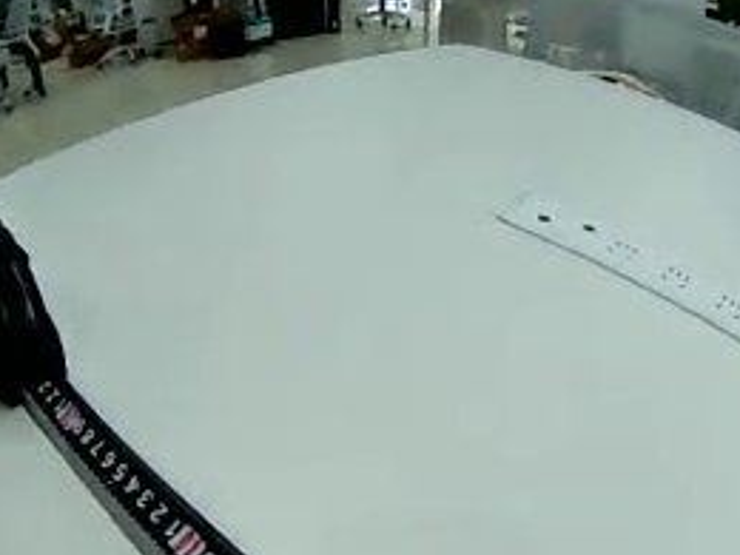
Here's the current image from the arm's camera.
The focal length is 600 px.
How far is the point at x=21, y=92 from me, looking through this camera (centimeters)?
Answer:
400.4 cm.
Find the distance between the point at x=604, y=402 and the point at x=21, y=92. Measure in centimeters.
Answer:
490.1 cm.
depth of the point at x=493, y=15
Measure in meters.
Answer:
5.475 m.
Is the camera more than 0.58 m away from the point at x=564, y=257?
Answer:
No.
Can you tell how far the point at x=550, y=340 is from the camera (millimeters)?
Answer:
310 mm.
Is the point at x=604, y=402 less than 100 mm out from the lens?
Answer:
No.
